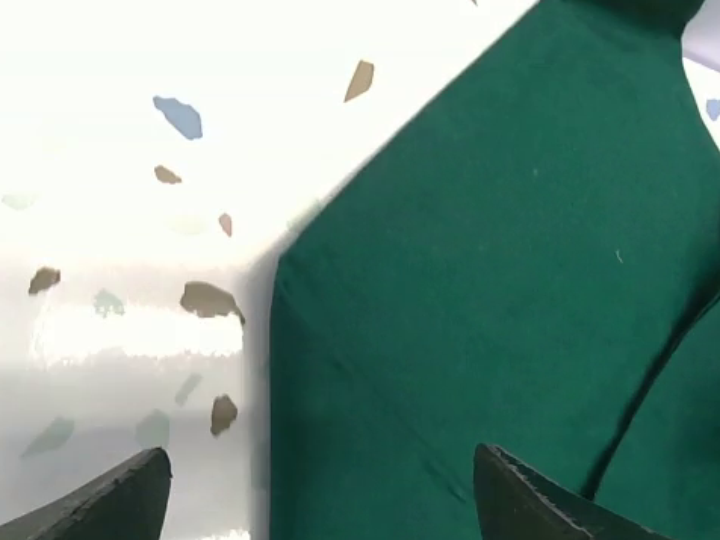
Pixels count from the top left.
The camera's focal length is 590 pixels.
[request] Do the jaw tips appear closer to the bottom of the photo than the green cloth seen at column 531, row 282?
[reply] yes
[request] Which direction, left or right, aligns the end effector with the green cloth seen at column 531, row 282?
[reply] right
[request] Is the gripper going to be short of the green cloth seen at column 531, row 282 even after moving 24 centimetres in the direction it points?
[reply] no
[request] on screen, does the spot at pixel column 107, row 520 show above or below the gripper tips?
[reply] below
